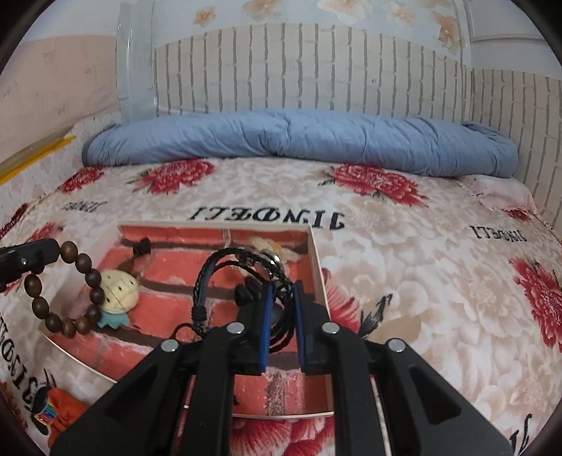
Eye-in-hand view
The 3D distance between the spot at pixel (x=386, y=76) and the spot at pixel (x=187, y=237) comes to 1131 millimeters.
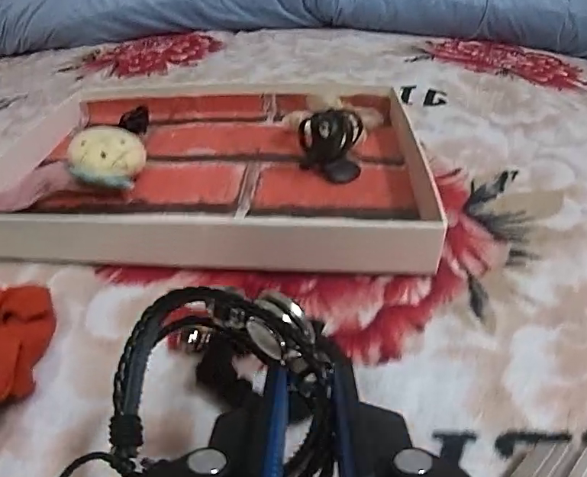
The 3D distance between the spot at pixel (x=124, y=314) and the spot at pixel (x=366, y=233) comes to 138 millimeters.
